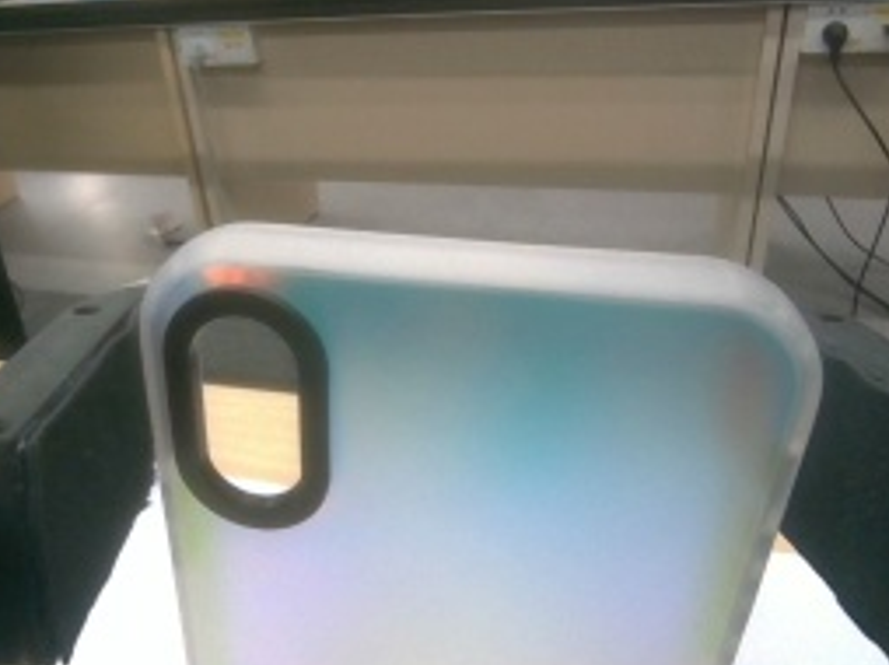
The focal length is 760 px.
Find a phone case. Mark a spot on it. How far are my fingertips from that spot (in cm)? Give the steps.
Where the fingertips would meet: pixel (434, 336), depth ≈ 11.2 cm
Phone case: pixel (512, 547), depth ≈ 8.4 cm
Forward = object depth - fingertip depth = 8.4 - 11.2 = -2.8 cm
Right of the fingertips ≈ 0.7 cm
Down from the fingertips ≈ 2.1 cm
Total distance = √(forward² + right² + down²) = √((-2.8)² + 0.7² + 2.1²) = 3.6 cm
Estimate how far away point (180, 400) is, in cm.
8.2
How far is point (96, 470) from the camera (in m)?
0.082
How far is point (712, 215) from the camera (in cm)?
169.3
